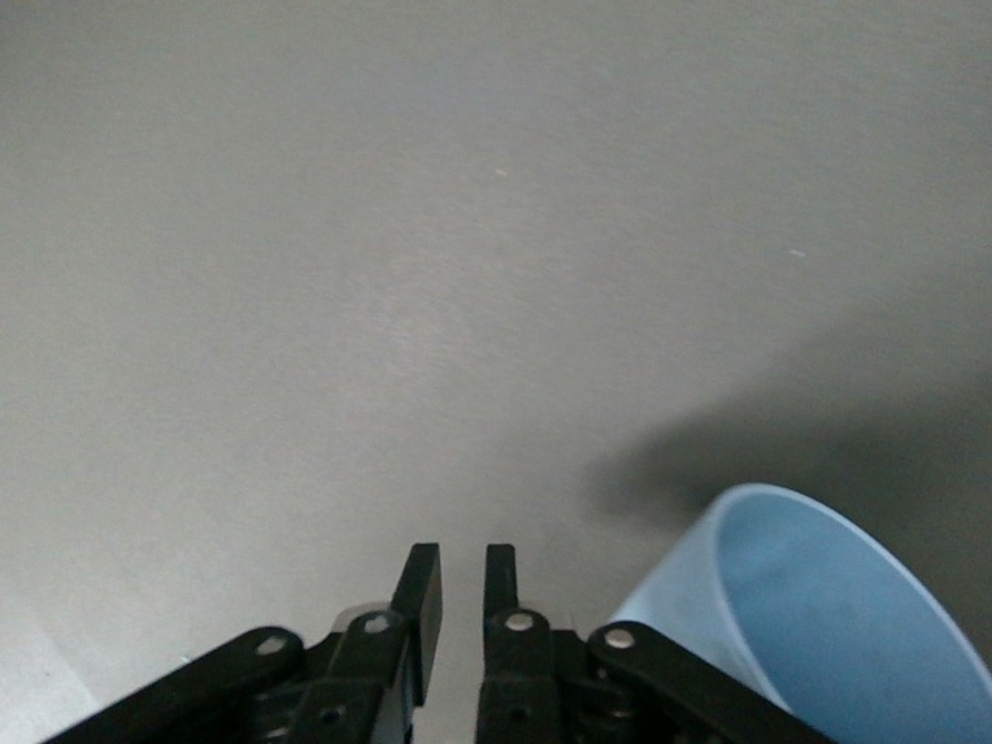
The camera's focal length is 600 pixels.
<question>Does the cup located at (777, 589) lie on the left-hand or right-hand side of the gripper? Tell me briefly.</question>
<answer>My answer: right.</answer>
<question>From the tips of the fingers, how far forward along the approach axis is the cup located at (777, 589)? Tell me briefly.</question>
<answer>Approx. 0.3 inches.</answer>
